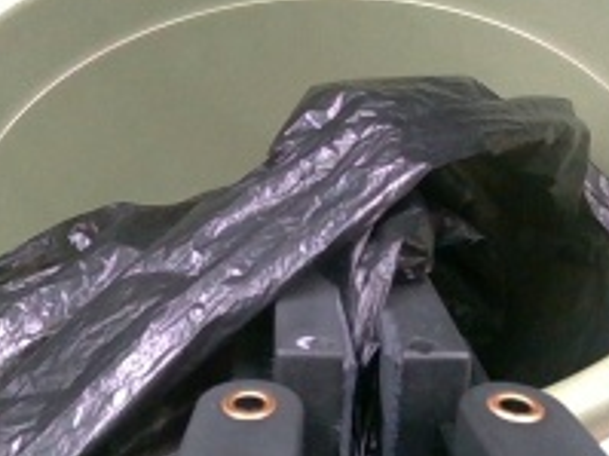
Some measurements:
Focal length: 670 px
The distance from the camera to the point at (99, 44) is 23 cm.
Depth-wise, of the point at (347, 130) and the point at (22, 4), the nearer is the point at (347, 130).
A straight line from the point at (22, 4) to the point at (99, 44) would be 3 cm long.
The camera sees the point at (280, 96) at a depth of 26 cm.
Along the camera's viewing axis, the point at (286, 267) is 9 cm out.
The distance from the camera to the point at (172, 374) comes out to 8 cm.
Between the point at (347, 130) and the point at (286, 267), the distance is 4 cm.
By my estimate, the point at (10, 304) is 10 cm from the camera.
